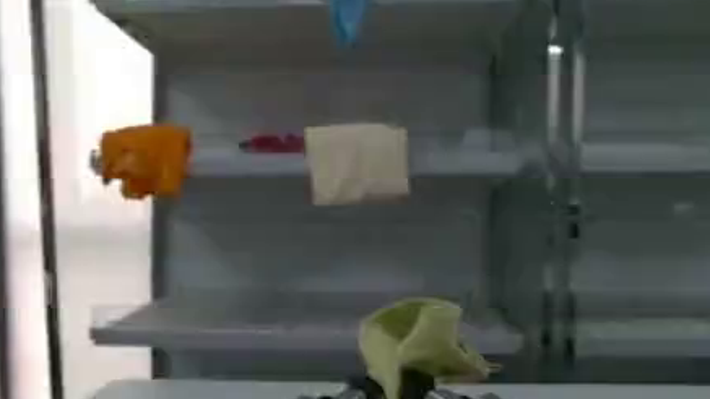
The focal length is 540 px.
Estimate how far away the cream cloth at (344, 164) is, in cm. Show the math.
Real span ≈ 19.6 cm
Edges: (308, 167), (407, 159)
Span in the image = √((407 - 308)² + (167 - 159)²) = 99 px
Distance from the camera = focal length × real span / span in the image = 540 × 19.6 / 99 = 106.9 cm
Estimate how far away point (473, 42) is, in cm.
133.0
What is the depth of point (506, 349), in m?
1.064
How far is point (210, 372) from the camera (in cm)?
147.9
